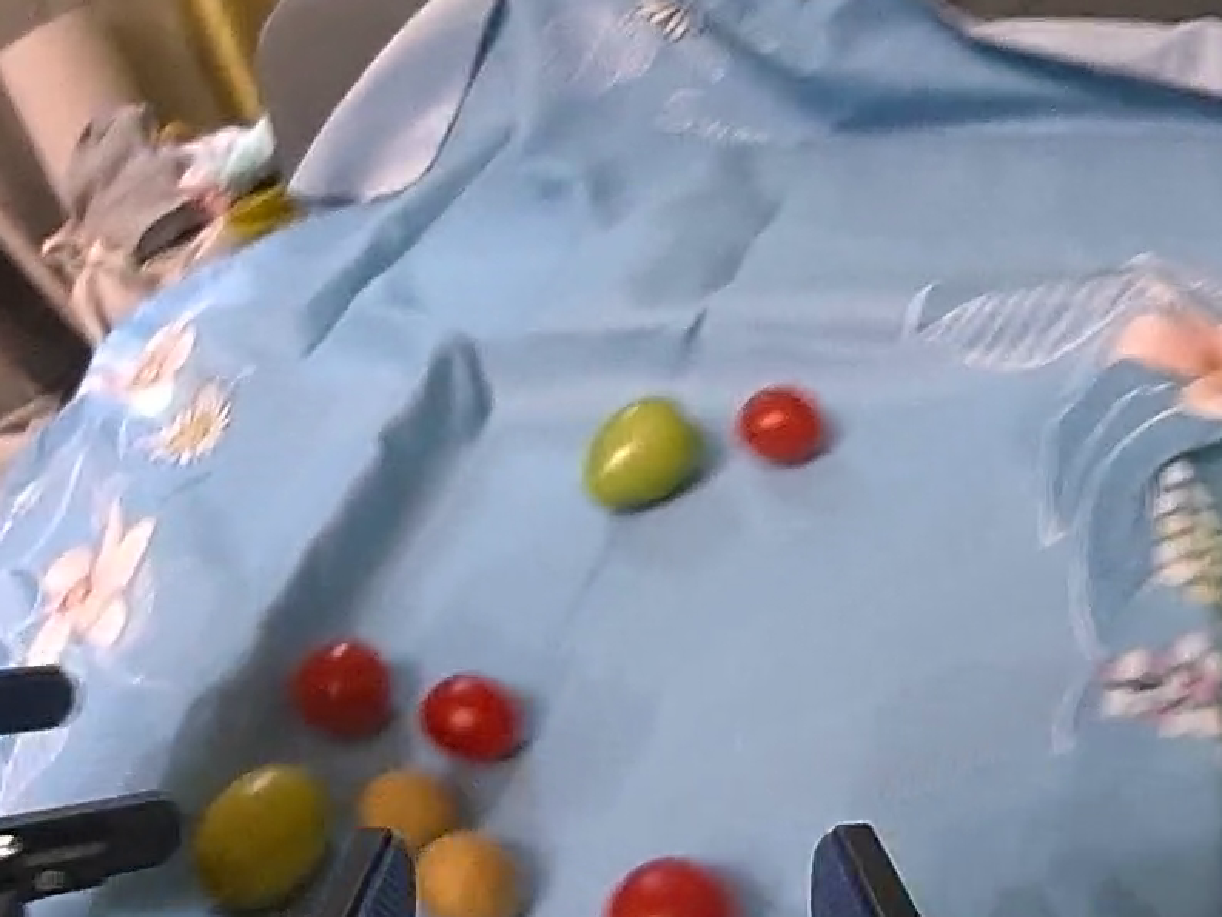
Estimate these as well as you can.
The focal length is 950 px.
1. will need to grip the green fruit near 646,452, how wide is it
Close to 4.1cm.
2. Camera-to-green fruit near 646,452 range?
That's 31.6cm.
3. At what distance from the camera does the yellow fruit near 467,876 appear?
That's 22.3cm.
